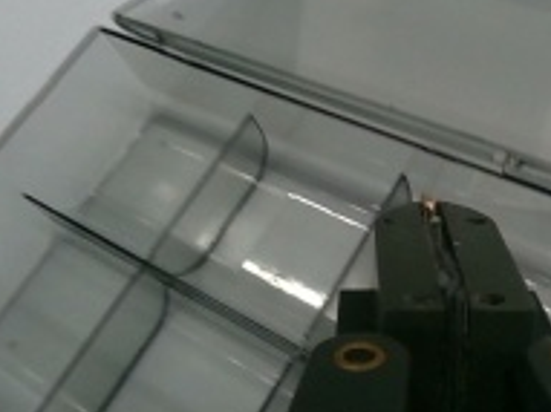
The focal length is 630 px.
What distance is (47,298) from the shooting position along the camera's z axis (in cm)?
23.8

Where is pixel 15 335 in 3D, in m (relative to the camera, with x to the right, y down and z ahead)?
(-0.089, 0.046, 0.235)

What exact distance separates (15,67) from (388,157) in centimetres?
19.6

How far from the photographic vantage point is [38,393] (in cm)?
22.1

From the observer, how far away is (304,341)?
19.4 centimetres

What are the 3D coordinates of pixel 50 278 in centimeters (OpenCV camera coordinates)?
(-7.9, 2.6, 24.1)

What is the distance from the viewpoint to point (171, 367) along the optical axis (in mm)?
207

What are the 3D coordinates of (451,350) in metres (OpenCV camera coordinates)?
(0.023, 0.019, 0.078)

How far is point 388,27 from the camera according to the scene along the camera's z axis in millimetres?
242

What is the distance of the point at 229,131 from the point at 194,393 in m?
0.10

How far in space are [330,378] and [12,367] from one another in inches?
7.51

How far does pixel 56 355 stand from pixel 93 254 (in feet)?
0.12

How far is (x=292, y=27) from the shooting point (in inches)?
10.19

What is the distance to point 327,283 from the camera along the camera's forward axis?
20.1 centimetres

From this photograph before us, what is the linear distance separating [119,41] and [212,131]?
4.5cm

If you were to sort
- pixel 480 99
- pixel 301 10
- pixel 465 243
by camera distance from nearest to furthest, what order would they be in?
pixel 465 243 → pixel 480 99 → pixel 301 10

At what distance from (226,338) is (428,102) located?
0.11 m

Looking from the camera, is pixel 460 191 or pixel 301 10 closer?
pixel 460 191

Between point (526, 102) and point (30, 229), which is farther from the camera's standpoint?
point (30, 229)

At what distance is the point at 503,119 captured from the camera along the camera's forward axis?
205 mm

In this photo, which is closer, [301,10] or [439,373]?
[439,373]

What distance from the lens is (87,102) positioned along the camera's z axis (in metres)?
0.24

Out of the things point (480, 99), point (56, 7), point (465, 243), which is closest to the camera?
point (465, 243)
